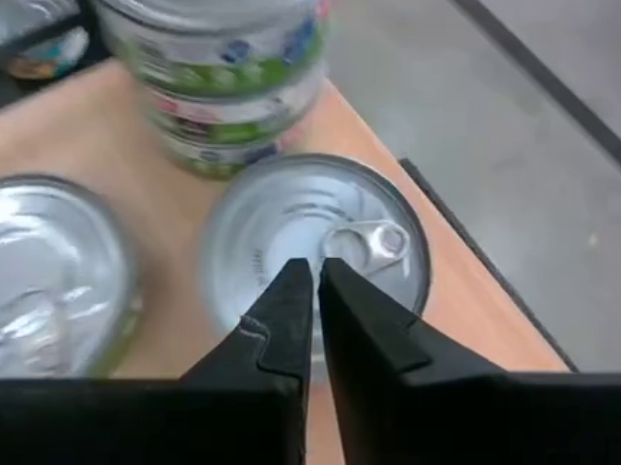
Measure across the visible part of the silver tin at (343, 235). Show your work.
Actual span ≈ 8.0 cm
Edge pixels: (202, 251), (422, 227)
Span in pixels = √((422 - 202)² + (251 - 227)²) = 221 px
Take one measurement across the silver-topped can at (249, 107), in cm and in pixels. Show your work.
Actual span ≈ 6.5 cm
Edge pixels: (152, 120), (315, 99)
Span in pixels = √((315 - 152)² + (120 - 99)²) = 164 px
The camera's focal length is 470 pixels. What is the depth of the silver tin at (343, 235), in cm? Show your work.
Depth = focal length · actual span / span in pixels = 470 · 8.0 / 221 = 17.0 cm
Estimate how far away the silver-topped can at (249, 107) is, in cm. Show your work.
Depth = focal length · actual span / span in pixels = 470 · 6.5 / 164 = 18.6 cm
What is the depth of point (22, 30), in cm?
39.5
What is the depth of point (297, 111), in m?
0.173
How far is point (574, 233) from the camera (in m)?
1.161
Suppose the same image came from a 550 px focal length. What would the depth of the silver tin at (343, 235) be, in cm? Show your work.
Depth = focal length · actual span / span in pixels = 550 · 8.0 / 221 = 19.9 cm
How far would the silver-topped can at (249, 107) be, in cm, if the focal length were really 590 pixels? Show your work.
Depth = focal length · actual span / span in pixels = 590 · 6.5 / 164 = 23.4 cm
